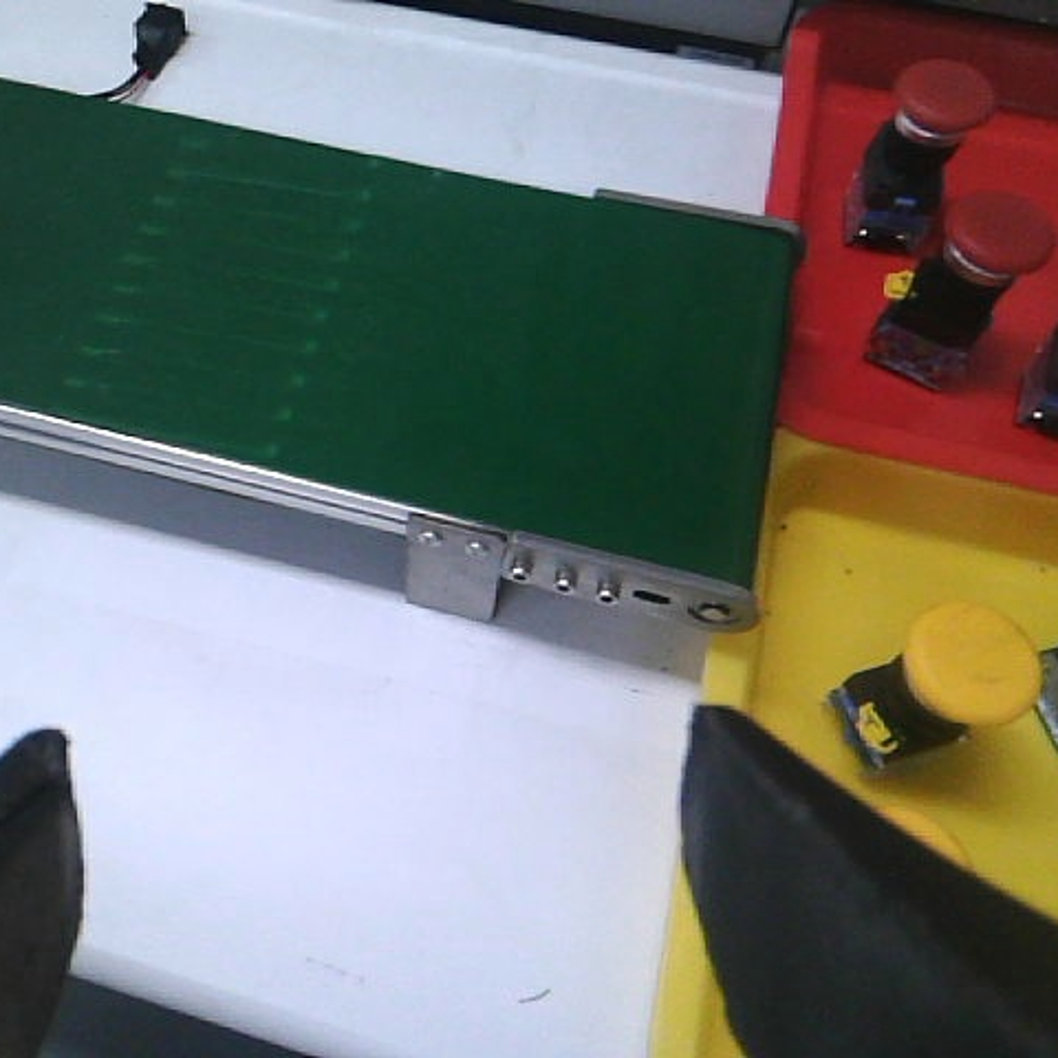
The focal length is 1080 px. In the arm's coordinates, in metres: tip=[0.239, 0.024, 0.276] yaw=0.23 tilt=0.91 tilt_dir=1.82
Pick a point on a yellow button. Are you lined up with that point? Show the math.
Yellow button: at (973, 666)
Where the gripper would land if it went straight down: (416, 1050)
Offset right in the picture ≈ 0.164 m
Offset up in the picture ≈ 0.090 m
Picture right, in the arm's axes = (cos(yaw), sin(yaw)) = (cos(0.23), sin(0.23)) = (0.974, 0.228)
Picture up, in the arm's axes = (-sin(yaw), cos(yaw)) = (-0.228, 0.974)
Move = offset right × picture right + offset up × picture up = 0.164 × (0.974, 0.228) + 0.090 × (-0.228, 0.974) = (0.139, 0.125) m
New position = tip + move = (0.239, 0.024) + (0.139, 0.125) = (0.378, 0.149) m
Distance to move = √(0.139² + 0.125²) = 0.187 m
Lined up (within 0.02 m)? 0.187 ≥ 0.02, so no
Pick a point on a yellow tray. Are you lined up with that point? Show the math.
Yellow tray: at (873, 541)
Where the gripper would land if it went straight down: (416, 1050)
Offset right in the picture ≈ 0.181 m
Offset up in the picture ≈ 0.172 m
Picture right, in the arm's axes = (cos(yaw), sin(yaw)) = (cos(0.23), sin(0.23)) = (0.974, 0.228)
Picture up, in the arm's axes = (-sin(yaw), cos(yaw)) = (-0.228, 0.974)
Move = offset right × picture right + offset up × picture up = 0.181 × (0.974, 0.228) + 0.172 × (-0.228, 0.974) = (0.137, 0.209) m
New position = tip + move = (0.239, 0.024) + (0.137, 0.209) = (0.376, 0.233) m
Distance to move = √(0.137² + 0.209²) = 0.250 m
Lined up (within 0.02 m)? 0.250 ≥ 0.02, so no
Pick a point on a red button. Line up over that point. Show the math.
Red button: at (942, 93)
Where the gripper would land if it went straight down: (416, 1050)
Offset right in the picture ≈ 0.216 m
Offset up in the picture ≈ 0.326 m
Picture right, in the arm's axes = (cos(yaw), sin(yaw)) = (cos(0.23), sin(0.23)) = (0.974, 0.228)
Picture up, in the arm's axes = (-sin(yaw), cos(yaw)) = (-0.228, 0.974)
Move = offset right × picture right + offset up × picture up = 0.216 × (0.974, 0.228) + 0.326 × (-0.228, 0.974) = (0.136, 0.367) m
New position = tip + move = (0.239, 0.024) + (0.136, 0.367) = (0.375, 0.391) m
Distance to move = √(0.136² + 0.367²) = 0.391 m
Already lined up (within 0.02 m)? 0.391 ≥ 0.02, so no
